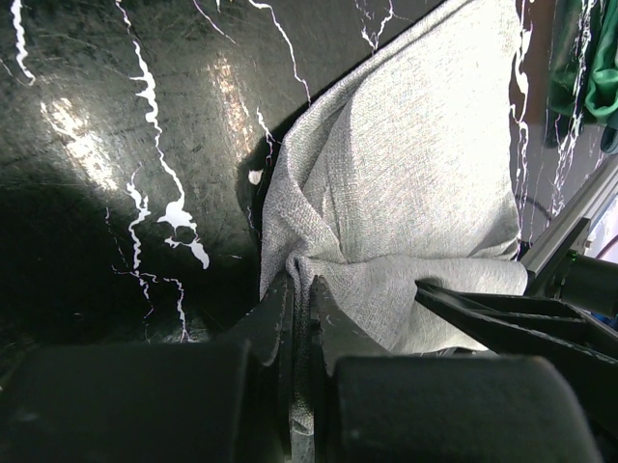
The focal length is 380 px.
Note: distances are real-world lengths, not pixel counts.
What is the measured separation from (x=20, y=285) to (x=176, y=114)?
0.199ft

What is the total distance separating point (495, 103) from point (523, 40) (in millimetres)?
57

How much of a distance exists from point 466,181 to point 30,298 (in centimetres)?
22.5

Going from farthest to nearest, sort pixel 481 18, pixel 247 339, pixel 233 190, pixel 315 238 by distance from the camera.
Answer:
pixel 481 18, pixel 315 238, pixel 233 190, pixel 247 339

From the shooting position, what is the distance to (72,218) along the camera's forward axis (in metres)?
0.098

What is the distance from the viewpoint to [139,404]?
0.031 meters

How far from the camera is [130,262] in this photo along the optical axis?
0.364ft

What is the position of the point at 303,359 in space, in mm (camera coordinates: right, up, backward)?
(-2, -44, -134)

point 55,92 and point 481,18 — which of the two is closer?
point 55,92

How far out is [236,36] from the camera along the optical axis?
0.379 feet

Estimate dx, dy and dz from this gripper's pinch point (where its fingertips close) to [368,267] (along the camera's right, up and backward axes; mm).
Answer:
(29, 4, -29)

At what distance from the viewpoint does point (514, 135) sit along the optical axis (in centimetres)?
28.0

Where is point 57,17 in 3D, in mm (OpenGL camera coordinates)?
(-58, 50, -86)

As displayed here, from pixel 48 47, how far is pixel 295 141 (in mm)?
78

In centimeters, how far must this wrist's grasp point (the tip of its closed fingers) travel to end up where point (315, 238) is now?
1.8

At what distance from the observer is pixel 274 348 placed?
0.080 m

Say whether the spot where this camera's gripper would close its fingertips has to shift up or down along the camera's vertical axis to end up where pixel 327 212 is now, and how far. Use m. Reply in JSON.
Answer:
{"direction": "up", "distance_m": 0.029}

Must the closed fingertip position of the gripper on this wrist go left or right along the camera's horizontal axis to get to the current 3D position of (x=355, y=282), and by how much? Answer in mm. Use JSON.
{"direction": "right", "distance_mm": 22}

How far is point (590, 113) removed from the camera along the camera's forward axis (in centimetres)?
40.3

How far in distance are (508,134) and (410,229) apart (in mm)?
119

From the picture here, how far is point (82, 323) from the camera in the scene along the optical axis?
106 millimetres

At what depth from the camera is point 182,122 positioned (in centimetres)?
11.1

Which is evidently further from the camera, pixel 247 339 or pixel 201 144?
pixel 201 144

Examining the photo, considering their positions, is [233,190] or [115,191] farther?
[233,190]

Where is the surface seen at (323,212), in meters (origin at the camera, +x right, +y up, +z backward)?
(0.005, 0.009, -0.159)

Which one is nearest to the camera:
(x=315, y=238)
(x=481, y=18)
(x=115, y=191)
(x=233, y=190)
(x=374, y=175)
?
(x=115, y=191)

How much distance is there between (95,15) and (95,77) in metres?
0.014
